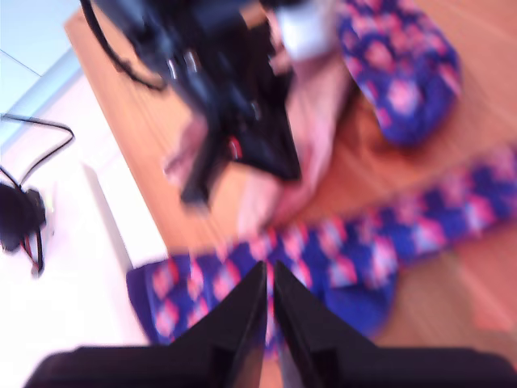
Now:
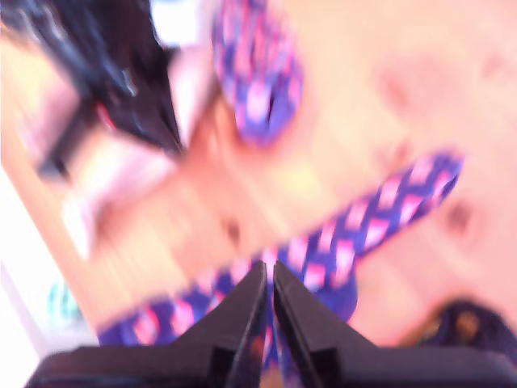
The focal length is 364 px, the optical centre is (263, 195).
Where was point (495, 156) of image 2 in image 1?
out of view
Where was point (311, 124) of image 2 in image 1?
[476, 114]
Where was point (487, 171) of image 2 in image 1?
out of view
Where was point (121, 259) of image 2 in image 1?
hidden
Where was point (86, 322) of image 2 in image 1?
hidden
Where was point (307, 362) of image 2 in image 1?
on the gripper
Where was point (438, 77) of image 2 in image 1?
out of view
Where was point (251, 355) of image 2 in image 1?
on the gripper
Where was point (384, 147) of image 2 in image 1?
out of view
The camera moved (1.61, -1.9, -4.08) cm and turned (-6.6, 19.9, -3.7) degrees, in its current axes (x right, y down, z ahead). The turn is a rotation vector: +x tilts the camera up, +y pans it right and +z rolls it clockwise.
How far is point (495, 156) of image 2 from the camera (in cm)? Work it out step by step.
Match in image 1: out of view, so can't triangulate
Depth ≈ 30.9 cm
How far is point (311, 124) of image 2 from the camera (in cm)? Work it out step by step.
Match in image 1: (476, 114)
Lens distortion: small
Corrected for the turn = (476, 114) rotated by (6.6, -19.9, 3.7) degrees = (339, 91)
Parallax in y = 91 - 124 = -33 px
Pixels from centre = 91 - 195 = -104 px
Depth = (focal length · move down - pixels from centre · move ahead) / parallax = (364 · (-1.9) - (-104) · (-4.08)) / (-33) = (-691.6 - 424.32) / (-33) = -1115.92 / (-33) = 33.8 cm
